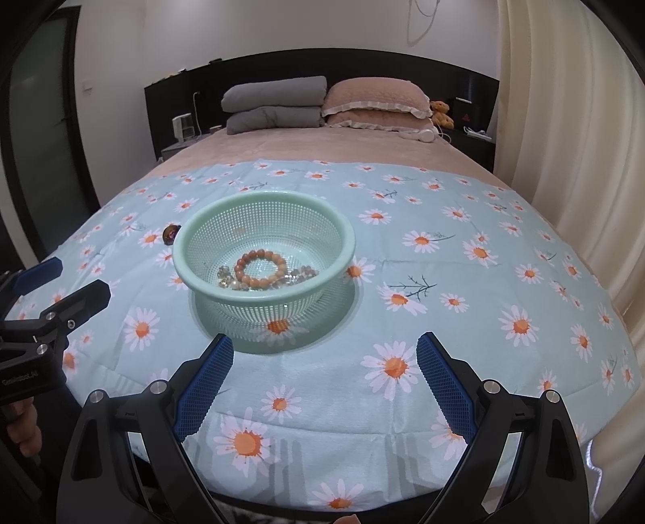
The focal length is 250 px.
quick check: the surface at (128, 161) or the surface at (206, 271) closer to cam?
(A) the surface at (128, 161)
(B) the surface at (206, 271)
B
The surface at (201, 78) is how far from the camera?
(A) 0.8 m
(B) 3.9 m
(C) 2.3 m
(D) 1.4 m
D
What is the depth value of the surface at (457, 133)?
(A) 0.7 m
(B) 2.5 m
(C) 1.3 m
(D) 4.7 m
C
Depth reading at the surface at (207, 121)?
(A) 1.6 m
(B) 1.1 m
A
How far from the camera would you say the surface at (492, 105) is?
(A) 1.3 m
(B) 0.7 m
A
What distance separates the surface at (128, 161) from the surface at (207, 121)?
(A) 0.3 m
(B) 0.8 m
(C) 0.5 m
B
Find the distance between the surface at (117, 192) and the camera.
(A) 0.8 m
(B) 1.5 m
(C) 0.4 m
(D) 2.8 m
B
Any idea how far the surface at (206, 271) is from the surface at (201, 78)?
(A) 2.0 m
(B) 1.3 m
A
